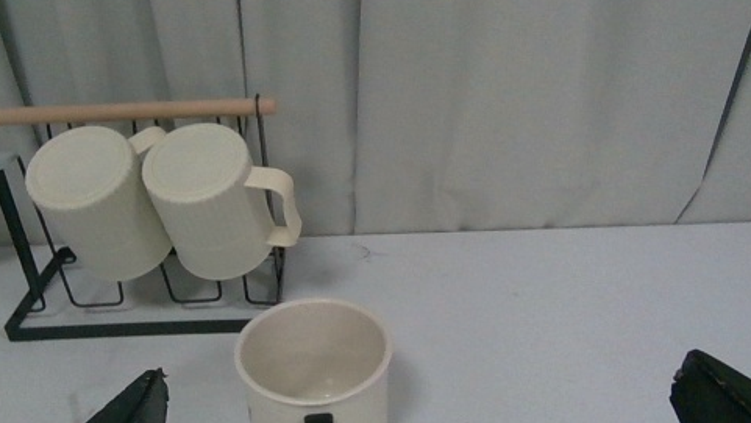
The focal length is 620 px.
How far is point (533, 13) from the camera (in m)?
0.51
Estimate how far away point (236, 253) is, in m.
0.47
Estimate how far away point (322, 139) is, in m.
0.57
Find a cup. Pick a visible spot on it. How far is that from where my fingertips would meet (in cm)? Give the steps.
Where the fingertips would meet: at (394, 373), depth ~ 10.0 cm
Cup: at (311, 355), depth ~ 43.3 cm
Ahead = object depth - fingertip depth = 43.3 - 10.0 = 33.3 cm
Right of the fingertips ~ -3.2 cm
Down from the fingertips ~ 6.2 cm
Straight-line distance = sqrt(ahead**2 + right**2 + down**2) = sqrt(33.3**2 + (-3.2)**2 + 6.2**2) = 34.0 cm
